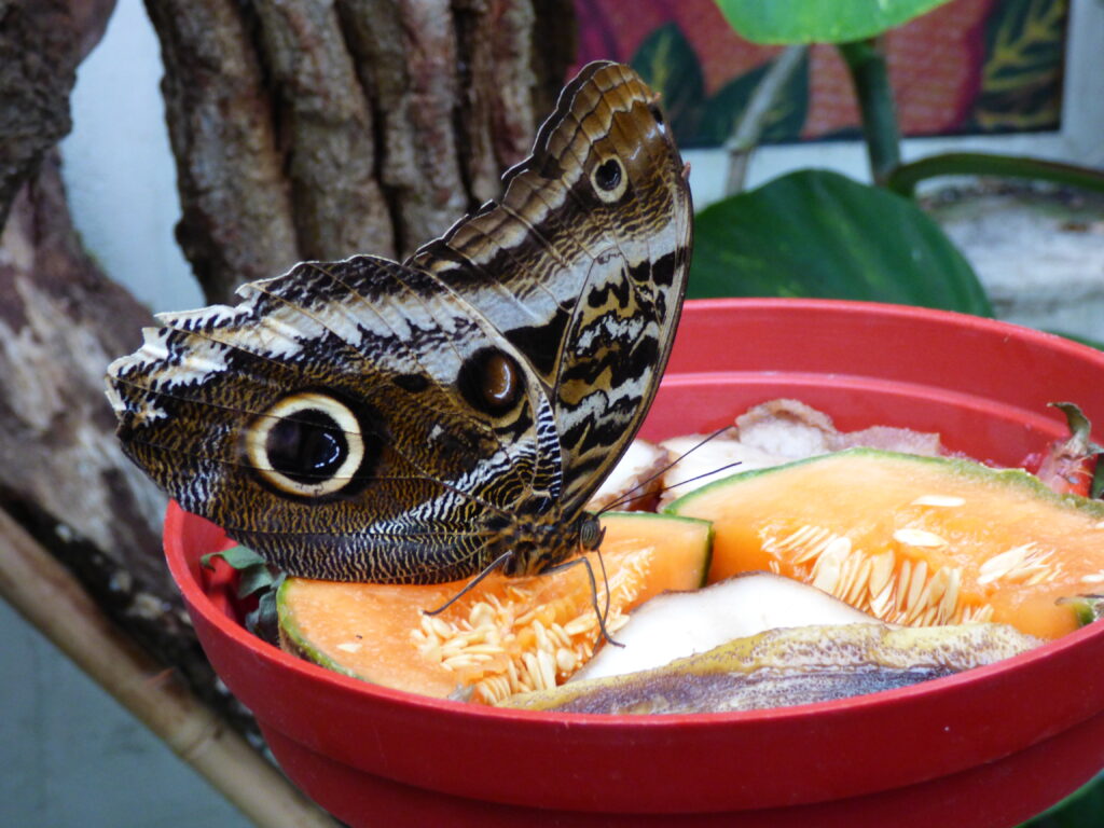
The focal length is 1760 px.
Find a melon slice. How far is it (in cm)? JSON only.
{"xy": [490, 615], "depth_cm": 31.0}
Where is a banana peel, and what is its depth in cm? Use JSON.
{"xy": [786, 672], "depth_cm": 25.7}
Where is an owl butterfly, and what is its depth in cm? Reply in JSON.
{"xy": [433, 368], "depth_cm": 30.1}
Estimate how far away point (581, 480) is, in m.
0.317
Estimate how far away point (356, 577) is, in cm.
31.0
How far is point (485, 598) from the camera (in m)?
0.317
